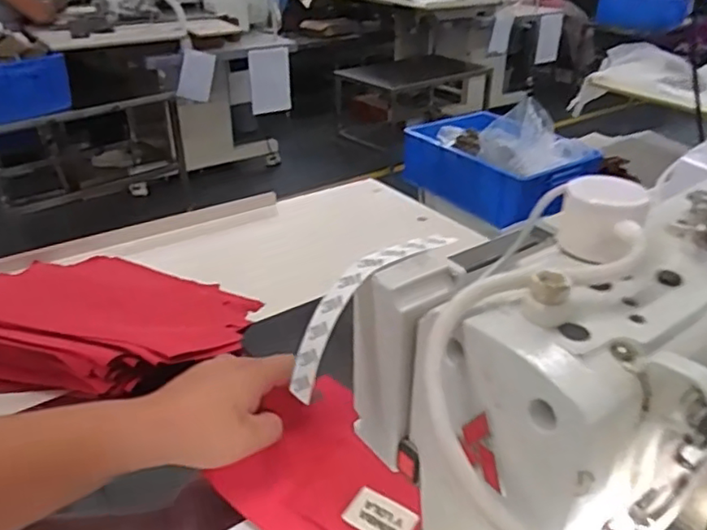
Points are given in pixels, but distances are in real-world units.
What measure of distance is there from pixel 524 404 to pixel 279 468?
30.4 centimetres

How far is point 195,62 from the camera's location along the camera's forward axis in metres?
2.66

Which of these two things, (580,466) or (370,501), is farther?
(370,501)

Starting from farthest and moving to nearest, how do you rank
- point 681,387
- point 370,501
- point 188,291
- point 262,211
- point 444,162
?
1. point 444,162
2. point 262,211
3. point 188,291
4. point 370,501
5. point 681,387

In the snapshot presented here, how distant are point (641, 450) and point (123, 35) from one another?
263.5cm

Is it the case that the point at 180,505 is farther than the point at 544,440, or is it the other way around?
the point at 180,505

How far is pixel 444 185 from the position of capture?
1821 mm

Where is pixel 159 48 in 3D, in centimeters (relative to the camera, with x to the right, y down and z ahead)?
(-81.1, -90.6, 251.3)

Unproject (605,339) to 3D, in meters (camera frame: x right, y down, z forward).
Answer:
(0.106, 0.031, 0.253)

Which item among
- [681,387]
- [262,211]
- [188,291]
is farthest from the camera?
[262,211]

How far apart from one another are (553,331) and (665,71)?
1.84m

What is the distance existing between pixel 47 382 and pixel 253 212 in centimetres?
45.9

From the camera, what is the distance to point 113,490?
0.51m

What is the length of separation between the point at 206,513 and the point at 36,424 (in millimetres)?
181

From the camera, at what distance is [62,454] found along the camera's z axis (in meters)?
0.41

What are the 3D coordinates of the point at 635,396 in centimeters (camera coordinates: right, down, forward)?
(11.7, 5.4, 24.8)

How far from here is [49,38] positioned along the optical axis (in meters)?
2.41

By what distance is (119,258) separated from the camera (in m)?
0.85

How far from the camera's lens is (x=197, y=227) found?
0.94 meters

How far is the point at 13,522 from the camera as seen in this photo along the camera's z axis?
16.11 inches

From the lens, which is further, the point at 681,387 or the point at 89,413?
the point at 89,413

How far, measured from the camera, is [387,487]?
1.573ft

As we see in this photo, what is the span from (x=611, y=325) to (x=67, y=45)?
2.62m
